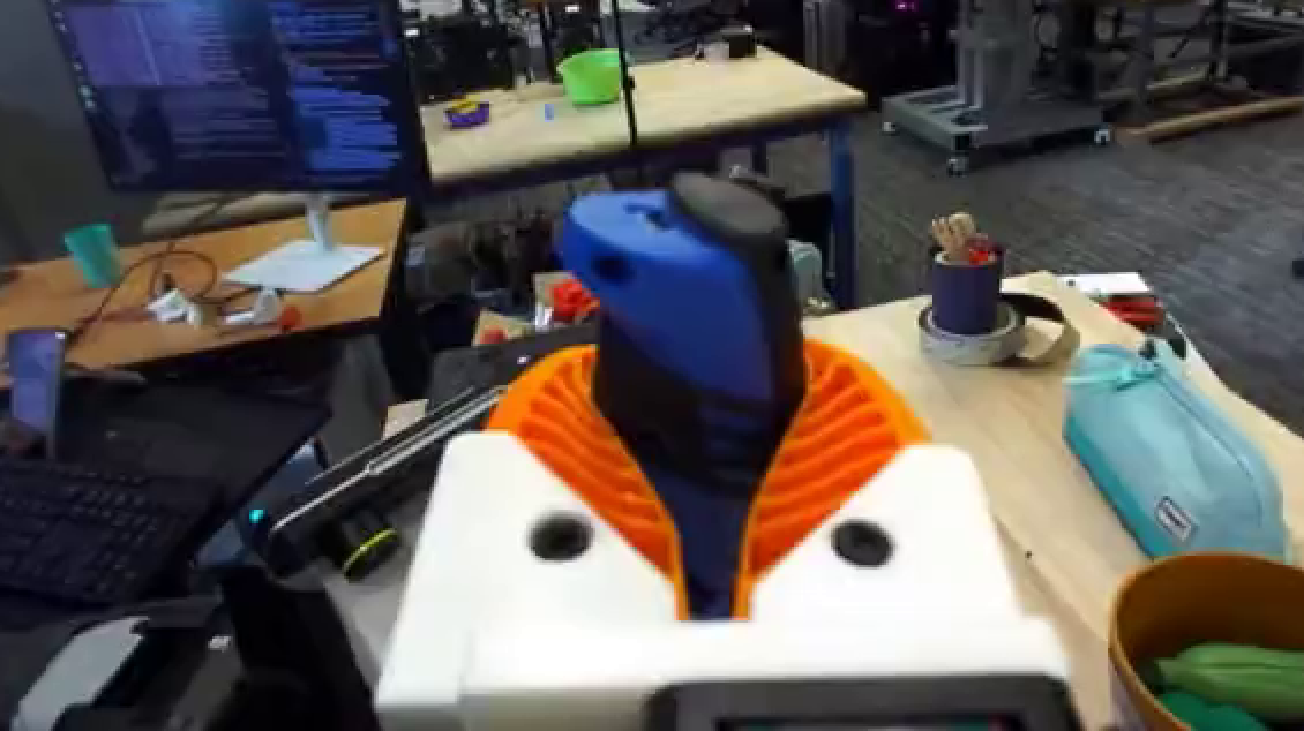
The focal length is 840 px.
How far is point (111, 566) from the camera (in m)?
0.648
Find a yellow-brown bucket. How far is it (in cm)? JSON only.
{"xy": [1228, 579], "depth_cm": 46.6}
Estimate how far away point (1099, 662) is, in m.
0.522
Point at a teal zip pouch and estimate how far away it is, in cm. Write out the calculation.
Position in the image: (1171, 466)
Edge pixels: (1110, 508), (1233, 422)
Size in the image = sqrt((1233 - 1110)**2 + (508 - 422)**2) = 150 px
Physical size ~ 10.3 cm
Depth = focal length * physical size / size in the image = 840 * 10.3 / 150 = 57.7 cm
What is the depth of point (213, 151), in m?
1.241
